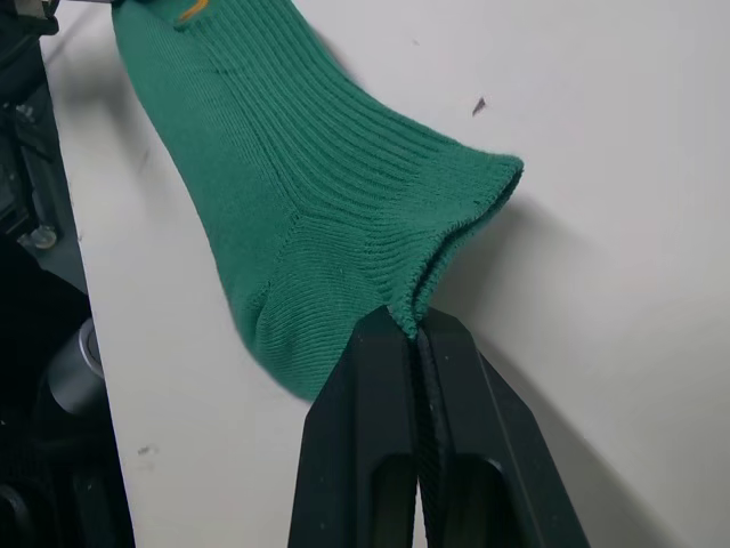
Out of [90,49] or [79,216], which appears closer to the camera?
[79,216]

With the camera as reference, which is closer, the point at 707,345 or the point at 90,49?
the point at 707,345

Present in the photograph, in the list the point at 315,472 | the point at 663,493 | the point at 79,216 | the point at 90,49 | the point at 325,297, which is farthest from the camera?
the point at 90,49

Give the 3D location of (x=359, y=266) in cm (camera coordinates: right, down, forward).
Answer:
(-0.1, -0.1, 11.6)

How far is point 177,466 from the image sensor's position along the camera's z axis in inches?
5.42

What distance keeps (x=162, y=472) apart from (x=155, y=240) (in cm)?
9.0

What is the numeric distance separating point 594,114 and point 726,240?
0.161 ft

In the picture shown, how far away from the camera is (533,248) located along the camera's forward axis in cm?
11.9

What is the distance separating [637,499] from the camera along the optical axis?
0.093 m

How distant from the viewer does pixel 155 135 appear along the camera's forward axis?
21.2 centimetres

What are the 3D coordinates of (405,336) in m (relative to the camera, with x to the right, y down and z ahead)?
(0.007, 0.011, 0.079)

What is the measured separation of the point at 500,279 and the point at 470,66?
0.265ft

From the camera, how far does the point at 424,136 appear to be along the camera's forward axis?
12.7 centimetres

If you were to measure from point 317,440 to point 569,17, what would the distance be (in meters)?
0.157

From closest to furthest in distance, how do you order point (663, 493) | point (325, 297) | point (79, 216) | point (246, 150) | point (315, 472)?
point (315, 472) < point (663, 493) < point (325, 297) < point (246, 150) < point (79, 216)

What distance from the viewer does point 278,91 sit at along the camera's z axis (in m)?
0.162

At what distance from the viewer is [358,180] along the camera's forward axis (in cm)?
13.0

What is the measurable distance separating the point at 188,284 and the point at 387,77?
10.7 centimetres

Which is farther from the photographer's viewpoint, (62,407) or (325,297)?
(62,407)

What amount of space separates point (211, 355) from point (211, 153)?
0.074 metres

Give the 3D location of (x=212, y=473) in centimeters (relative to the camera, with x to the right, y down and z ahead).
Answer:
(-4.6, 6.0, 13.2)

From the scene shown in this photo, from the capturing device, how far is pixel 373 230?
118 mm

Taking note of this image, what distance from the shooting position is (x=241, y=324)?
0.448ft
